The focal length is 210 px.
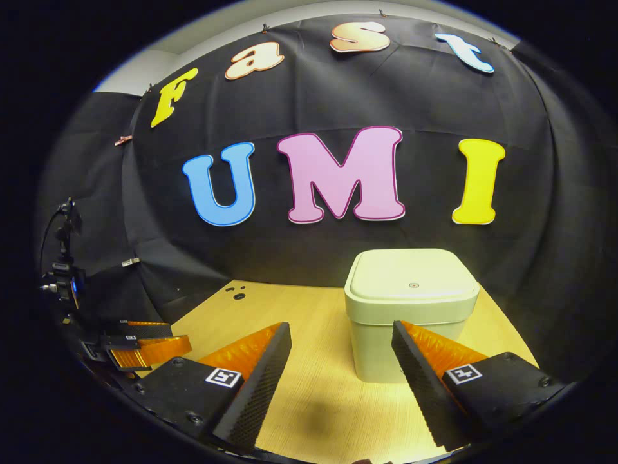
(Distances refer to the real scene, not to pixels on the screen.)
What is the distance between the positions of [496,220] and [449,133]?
34.8cm

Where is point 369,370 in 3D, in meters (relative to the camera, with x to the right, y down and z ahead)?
(0.101, 0.290, 0.292)

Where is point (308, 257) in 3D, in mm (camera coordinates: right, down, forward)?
(-2, 101, 727)

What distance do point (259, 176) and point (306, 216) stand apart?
8.26 inches

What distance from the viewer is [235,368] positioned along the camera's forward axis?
0.079 m

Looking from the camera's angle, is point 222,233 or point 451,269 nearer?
point 451,269

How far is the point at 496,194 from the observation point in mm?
420

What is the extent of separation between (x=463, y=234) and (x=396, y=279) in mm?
428

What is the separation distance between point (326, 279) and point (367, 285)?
49.7cm

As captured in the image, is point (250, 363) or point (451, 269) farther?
point (451, 269)

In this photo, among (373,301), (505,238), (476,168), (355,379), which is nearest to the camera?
(373,301)

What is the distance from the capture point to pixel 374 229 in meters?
0.598

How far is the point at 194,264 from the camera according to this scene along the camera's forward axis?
0.883 m

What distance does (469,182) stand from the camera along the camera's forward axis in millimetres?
440

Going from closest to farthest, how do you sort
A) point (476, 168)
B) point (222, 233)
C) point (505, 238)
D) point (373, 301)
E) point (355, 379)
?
point (373, 301) < point (355, 379) < point (476, 168) < point (505, 238) < point (222, 233)

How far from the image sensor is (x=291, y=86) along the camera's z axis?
18.60 inches

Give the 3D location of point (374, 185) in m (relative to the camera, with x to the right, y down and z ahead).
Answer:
(0.177, -0.147, 0.536)

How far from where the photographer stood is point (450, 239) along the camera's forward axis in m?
0.539

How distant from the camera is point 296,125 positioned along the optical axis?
1.714 ft

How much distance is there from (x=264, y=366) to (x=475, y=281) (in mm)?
301

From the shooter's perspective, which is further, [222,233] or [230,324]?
[222,233]

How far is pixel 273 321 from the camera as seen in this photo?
2.041 feet

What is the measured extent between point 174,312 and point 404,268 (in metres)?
0.941
